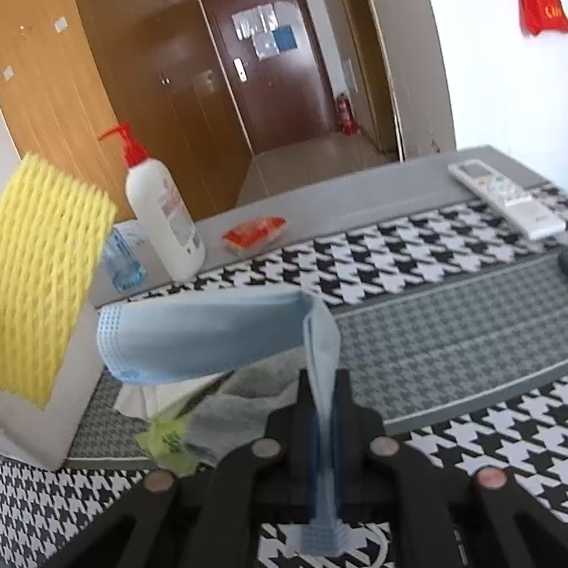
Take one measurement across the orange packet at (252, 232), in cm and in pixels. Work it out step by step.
Real size ≈ 7.6 cm
Opposite edges: (227, 244), (285, 218)
Size in pixels = √((285 − 227)² + (244 − 218)²) = 64 px
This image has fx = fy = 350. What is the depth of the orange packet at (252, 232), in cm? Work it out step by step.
Distance = focal length × real size ÷ size in pixels = 350 × 7.6 ÷ 64 = 41.6 cm
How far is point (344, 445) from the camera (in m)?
0.079
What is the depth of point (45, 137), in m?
1.063
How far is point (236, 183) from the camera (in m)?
2.763
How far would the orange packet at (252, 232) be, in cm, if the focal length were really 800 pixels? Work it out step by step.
Distance = focal length × real size ÷ size in pixels = 800 × 7.6 ÷ 64 = 95.0 cm
